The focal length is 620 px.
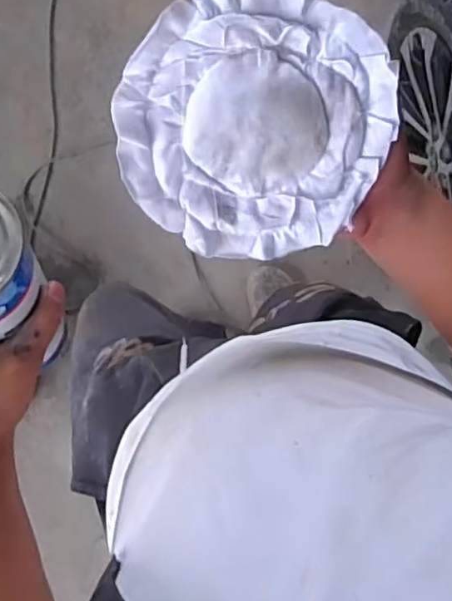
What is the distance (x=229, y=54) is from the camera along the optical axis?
354 millimetres

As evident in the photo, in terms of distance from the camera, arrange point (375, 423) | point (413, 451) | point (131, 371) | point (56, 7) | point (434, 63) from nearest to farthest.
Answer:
point (413, 451) → point (375, 423) → point (131, 371) → point (434, 63) → point (56, 7)

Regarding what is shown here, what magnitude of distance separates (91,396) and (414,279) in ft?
1.279

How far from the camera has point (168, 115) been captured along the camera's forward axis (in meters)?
0.363

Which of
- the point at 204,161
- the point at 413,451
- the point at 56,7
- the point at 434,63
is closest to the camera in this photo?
the point at 413,451

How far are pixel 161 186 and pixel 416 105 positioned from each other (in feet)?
2.969

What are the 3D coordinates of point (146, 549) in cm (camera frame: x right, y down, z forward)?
(-4.0, 12.7, 32.9)

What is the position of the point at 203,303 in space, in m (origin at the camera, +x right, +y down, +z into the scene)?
(-0.051, 0.007, 1.425)

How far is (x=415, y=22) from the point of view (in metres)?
1.058

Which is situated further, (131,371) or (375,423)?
(131,371)

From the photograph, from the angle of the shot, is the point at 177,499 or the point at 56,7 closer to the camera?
the point at 177,499

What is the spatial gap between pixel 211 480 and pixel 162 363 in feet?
1.022

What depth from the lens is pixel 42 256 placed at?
1.440 meters

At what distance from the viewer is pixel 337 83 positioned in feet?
1.177

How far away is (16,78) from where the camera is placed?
142.3cm

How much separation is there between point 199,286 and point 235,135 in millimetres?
1060

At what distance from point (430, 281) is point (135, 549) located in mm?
243

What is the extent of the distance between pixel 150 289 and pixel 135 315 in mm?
580

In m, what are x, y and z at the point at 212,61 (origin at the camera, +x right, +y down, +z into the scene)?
(-0.008, -0.139, 0.355)

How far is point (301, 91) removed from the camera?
0.355 metres

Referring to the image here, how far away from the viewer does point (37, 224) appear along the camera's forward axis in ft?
4.693

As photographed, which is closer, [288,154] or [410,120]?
[288,154]

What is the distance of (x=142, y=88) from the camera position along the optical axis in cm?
36.5
